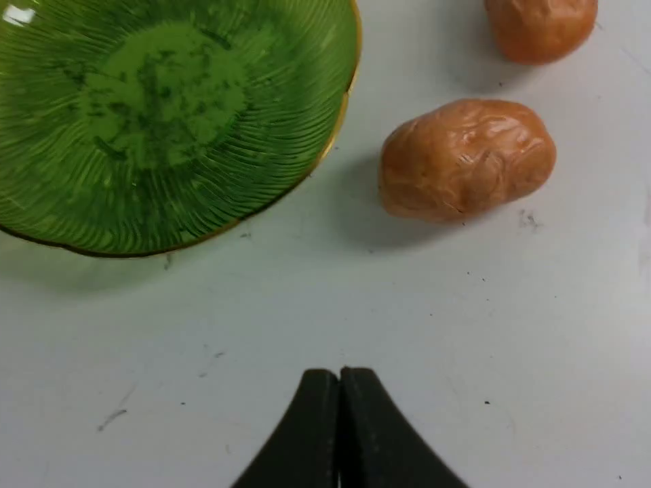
Compute the depth of the green plate near column 142, row 123 in camera coordinates. A rough figure will do.

Its depth is about 39 cm.

Is point column 119, row 405 more than 50 cm from where the picture was taken? True or false?

false

please estimate depth for point column 119, row 327
A rough figure will do.

The camera is 35 cm from point column 119, row 327.

Does point column 479, row 209 fall at a range of less than 50 cm from the camera? True or false?

true

How far is point column 479, row 209 from point column 119, row 327? A rough figure will do.

Estimated: 21 cm.

From this vantage point, how far off is point column 310, row 72? A rough figure will do.

That's 39 cm.

Note to self: check how much farther point column 202, row 131 is from the camera than point column 515, row 402. A rough figure will do.

by 6 cm

Estimate the camera's range to point column 292, row 148. A rough figure will do.

Depth: 37 cm.

